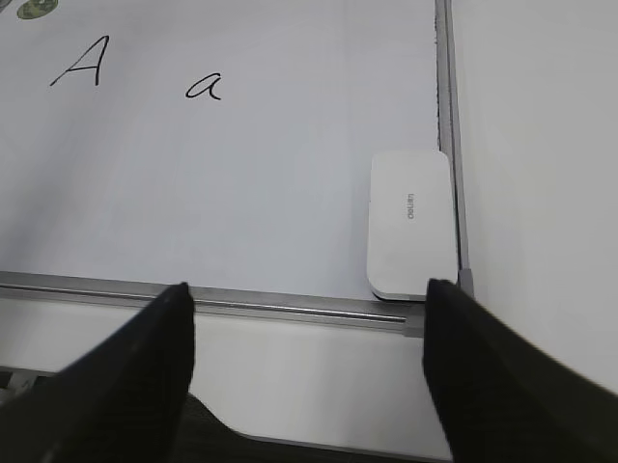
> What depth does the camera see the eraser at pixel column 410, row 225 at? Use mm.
The eraser at pixel column 410, row 225 is at a depth of 347 mm.
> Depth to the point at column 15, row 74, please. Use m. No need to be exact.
Measured from the camera, the point at column 15, row 74 is 0.55 m away.
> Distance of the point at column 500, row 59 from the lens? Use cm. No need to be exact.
In this image, the depth of the point at column 500, row 59 is roughly 50 cm.
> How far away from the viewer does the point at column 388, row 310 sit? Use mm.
Measured from the camera, the point at column 388, row 310 is 344 mm away.
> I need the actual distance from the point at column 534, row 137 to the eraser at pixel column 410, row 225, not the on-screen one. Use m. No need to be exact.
The direct distance between the point at column 534, row 137 and the eraser at pixel column 410, row 225 works out to 0.17 m.
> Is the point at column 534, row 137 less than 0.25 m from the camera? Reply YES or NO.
NO
